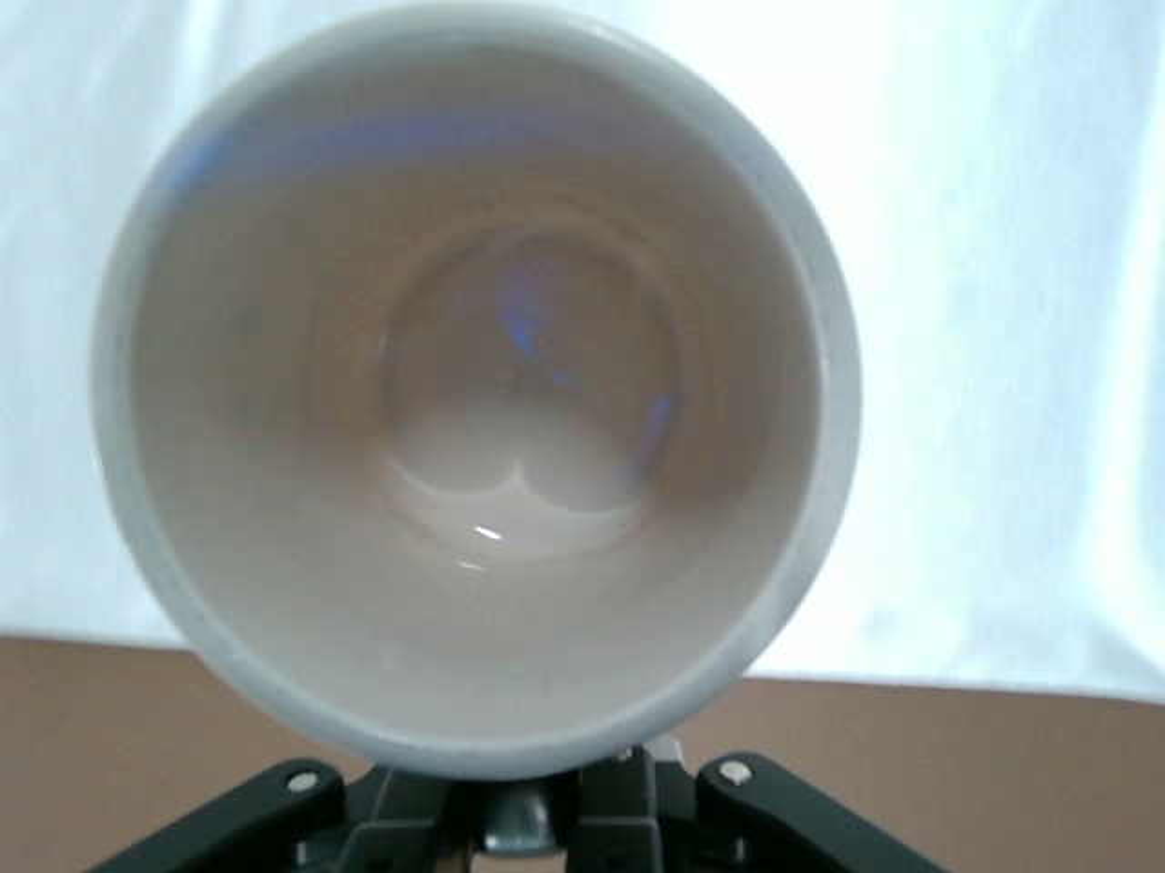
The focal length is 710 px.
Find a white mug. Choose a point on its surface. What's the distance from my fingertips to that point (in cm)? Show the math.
Where the fingertips would meet: at (540, 695), depth ≈ 16.4 cm
White mug: at (476, 346), depth ≈ 16.9 cm
Forward = object depth - fingertip depth = 16.9 - 16.4 = 0.5 cm
Right of the fingertips ≈ -1.6 cm
Down from the fingertips ≈ -8.2 cm
Distance = √(forward² + right² + down²) = √(0.5² + (-1.6)² + (-8.2)²) = 8.4 cm
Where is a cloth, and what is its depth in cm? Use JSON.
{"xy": [972, 146], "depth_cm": 25.5}
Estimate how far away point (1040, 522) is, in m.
0.271
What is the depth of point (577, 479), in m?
0.173
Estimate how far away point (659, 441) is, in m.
0.169
